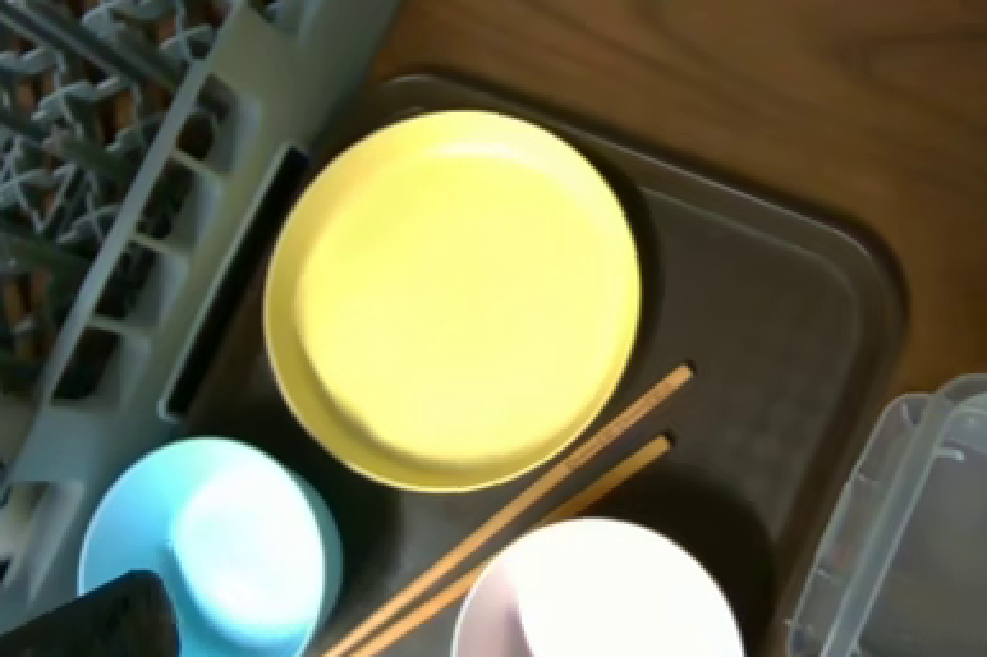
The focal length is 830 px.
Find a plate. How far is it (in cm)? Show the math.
Pixel: (453, 295)
Endpoints: (314, 439), (592, 161)
Span in the image = sqrt((592 - 314)^2 + (439 - 161)^2) = 393 px
Real span ≈ 19.1 cm
Depth = focal length * real span / span in the image = 830 * 19.1 / 393 = 40.3 cm
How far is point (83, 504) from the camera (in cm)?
37.5
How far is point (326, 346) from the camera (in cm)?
42.3
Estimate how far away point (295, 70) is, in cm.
39.8
